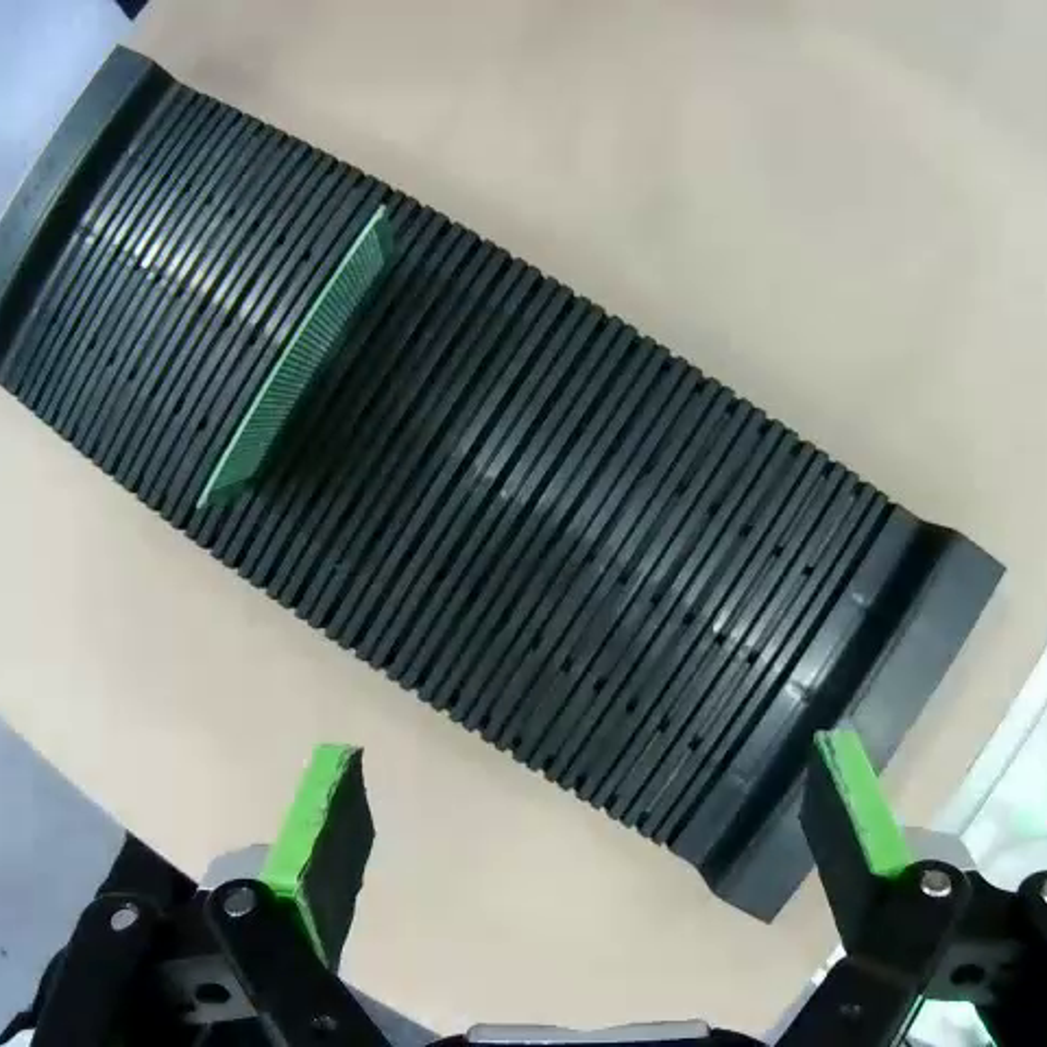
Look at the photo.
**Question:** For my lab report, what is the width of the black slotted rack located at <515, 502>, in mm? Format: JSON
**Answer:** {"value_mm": 172}

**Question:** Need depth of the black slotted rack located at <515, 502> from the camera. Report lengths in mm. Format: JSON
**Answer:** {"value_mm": 313}

